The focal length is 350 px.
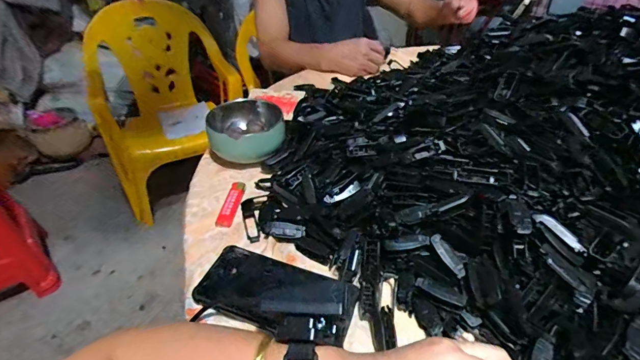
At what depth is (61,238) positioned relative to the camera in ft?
4.84

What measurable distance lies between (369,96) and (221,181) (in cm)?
25.6

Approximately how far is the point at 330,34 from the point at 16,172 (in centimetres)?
179.5

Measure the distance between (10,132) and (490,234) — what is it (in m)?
2.17

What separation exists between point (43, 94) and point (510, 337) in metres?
2.34

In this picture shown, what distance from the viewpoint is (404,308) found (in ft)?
1.19

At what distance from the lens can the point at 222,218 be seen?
0.46 meters

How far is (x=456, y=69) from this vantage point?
48.6 cm

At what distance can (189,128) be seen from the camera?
5.191 ft

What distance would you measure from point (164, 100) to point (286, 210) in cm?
161.1

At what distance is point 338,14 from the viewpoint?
3.919 ft

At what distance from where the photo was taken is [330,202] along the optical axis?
1.432 ft

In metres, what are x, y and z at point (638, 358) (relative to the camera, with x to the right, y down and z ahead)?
(0.258, 0.144, 0.285)

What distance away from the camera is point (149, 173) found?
4.563ft

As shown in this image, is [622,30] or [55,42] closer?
[622,30]

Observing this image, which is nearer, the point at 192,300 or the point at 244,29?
the point at 192,300

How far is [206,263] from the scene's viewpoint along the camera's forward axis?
40.9cm

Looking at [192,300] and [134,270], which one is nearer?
[192,300]

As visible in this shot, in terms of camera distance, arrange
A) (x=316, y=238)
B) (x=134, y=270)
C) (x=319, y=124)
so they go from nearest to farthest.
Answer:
(x=316, y=238) → (x=319, y=124) → (x=134, y=270)

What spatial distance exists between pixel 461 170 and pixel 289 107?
0.36 m

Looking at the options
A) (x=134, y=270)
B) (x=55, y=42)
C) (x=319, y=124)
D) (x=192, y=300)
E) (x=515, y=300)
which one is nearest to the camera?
(x=515, y=300)

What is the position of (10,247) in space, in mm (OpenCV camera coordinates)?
(-1006, 220, 1144)

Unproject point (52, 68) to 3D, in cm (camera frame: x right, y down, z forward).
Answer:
(-125.6, -52.1, 164.8)
